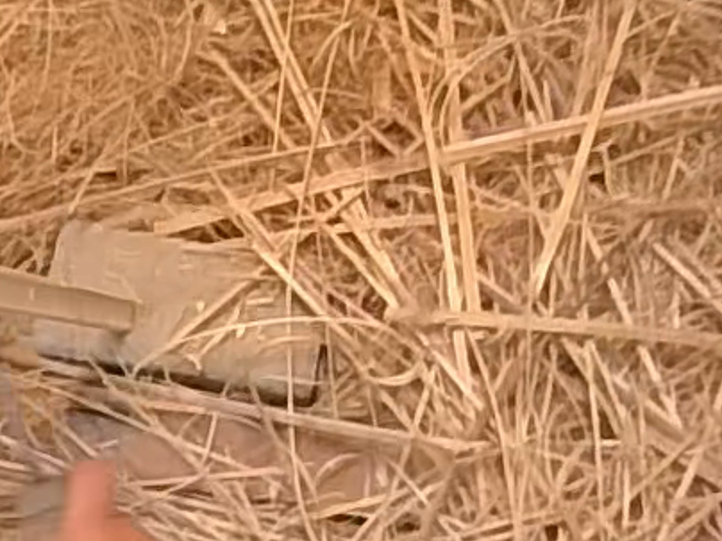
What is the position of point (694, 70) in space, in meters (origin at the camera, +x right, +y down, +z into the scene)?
(0.251, -0.154, 0.860)

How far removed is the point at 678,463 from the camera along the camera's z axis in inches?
28.41

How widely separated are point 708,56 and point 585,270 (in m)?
0.22

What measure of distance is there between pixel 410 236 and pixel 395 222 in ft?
0.05

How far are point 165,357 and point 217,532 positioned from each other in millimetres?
129

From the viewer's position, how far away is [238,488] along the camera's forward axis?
0.70 m

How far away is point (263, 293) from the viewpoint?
73.8 centimetres

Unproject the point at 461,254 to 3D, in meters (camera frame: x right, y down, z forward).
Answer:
(0.068, -0.011, 0.750)

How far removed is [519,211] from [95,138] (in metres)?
0.33

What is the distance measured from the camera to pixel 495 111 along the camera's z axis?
0.83m

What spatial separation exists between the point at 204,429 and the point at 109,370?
80 millimetres

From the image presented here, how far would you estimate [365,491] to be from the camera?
712 mm

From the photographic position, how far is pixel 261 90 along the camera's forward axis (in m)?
0.82

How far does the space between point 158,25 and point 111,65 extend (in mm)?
49

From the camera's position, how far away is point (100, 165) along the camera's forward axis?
773mm

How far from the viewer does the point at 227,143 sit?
2.626 ft

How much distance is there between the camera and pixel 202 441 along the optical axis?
699mm

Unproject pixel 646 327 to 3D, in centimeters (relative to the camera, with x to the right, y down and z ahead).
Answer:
(19.8, 4.2, 77.6)
